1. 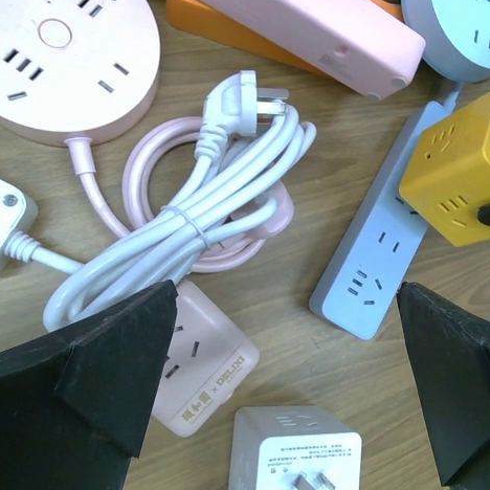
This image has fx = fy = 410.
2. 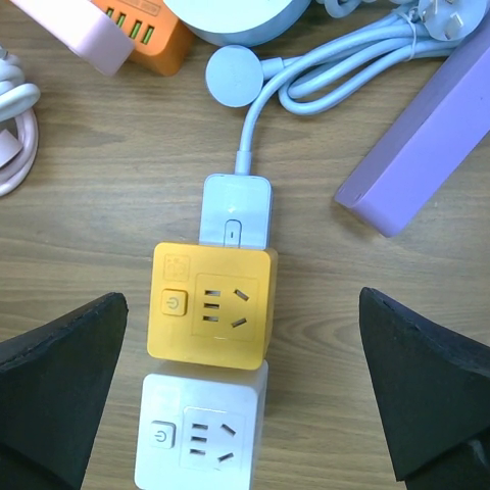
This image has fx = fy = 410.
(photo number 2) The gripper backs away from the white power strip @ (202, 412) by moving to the right.
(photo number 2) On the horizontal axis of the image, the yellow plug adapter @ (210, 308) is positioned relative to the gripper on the left.
